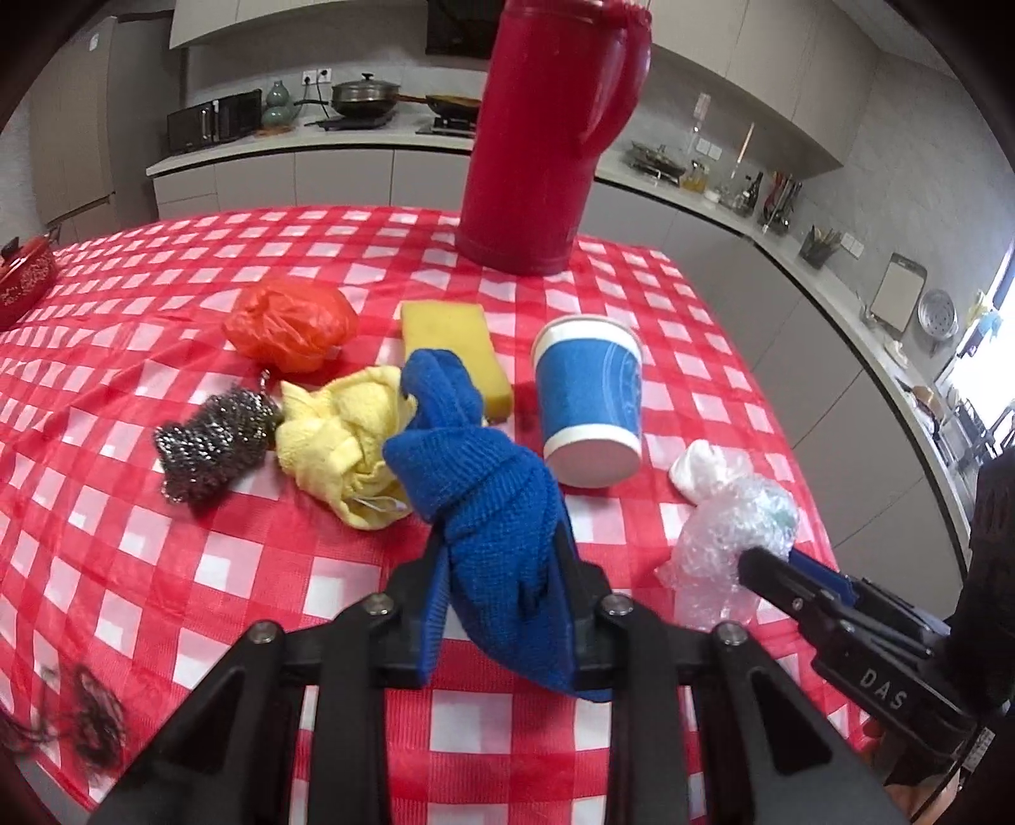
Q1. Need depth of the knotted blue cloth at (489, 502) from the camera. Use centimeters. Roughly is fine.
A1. It's roughly 10 cm from the lens.

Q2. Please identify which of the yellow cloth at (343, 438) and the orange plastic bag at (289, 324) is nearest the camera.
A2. Going with the yellow cloth.

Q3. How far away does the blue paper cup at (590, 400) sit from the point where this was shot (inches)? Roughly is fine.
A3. Its depth is about 7 in.

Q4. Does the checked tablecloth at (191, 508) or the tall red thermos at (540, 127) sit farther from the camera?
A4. It's the tall red thermos.

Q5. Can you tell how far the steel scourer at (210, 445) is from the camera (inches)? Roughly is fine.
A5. Around 6 in.

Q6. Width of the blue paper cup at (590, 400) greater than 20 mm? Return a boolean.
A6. true

